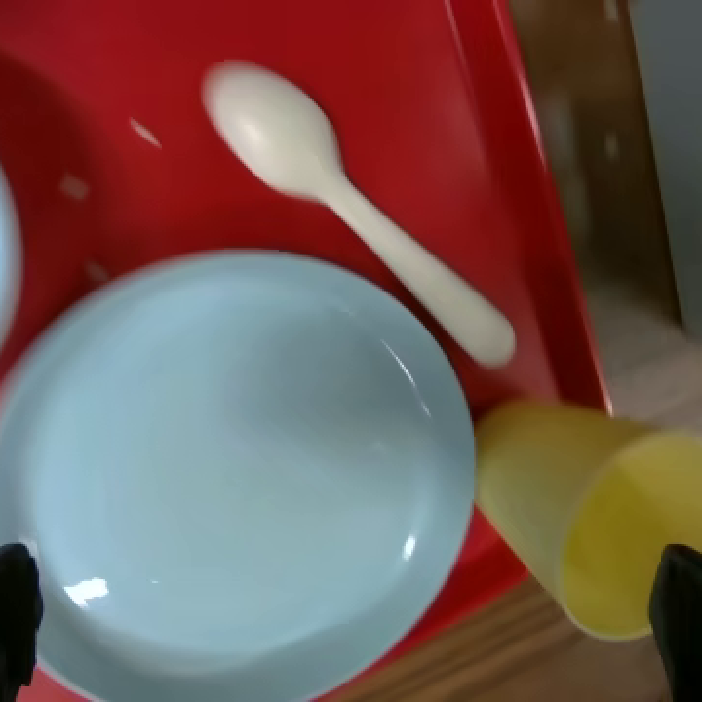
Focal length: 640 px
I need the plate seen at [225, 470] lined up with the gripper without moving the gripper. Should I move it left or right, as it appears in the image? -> Right.
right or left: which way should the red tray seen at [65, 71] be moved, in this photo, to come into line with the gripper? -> Right.
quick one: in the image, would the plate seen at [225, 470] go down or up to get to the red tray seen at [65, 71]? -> Up.
